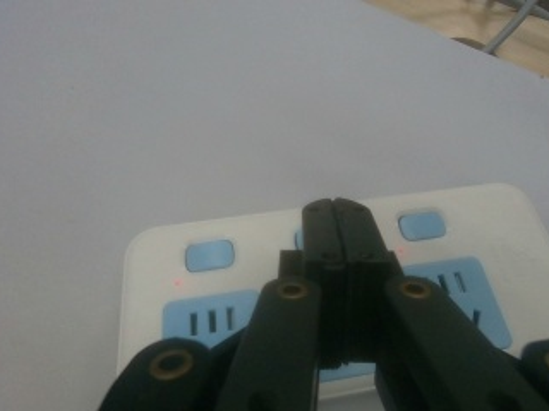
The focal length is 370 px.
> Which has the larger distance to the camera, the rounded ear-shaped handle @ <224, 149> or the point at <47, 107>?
Rounded ear-shaped handle not found
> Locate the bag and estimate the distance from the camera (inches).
Not in this picture
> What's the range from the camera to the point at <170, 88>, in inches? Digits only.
9.1
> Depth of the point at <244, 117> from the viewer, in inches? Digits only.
8.5
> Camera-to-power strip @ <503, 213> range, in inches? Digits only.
5.8
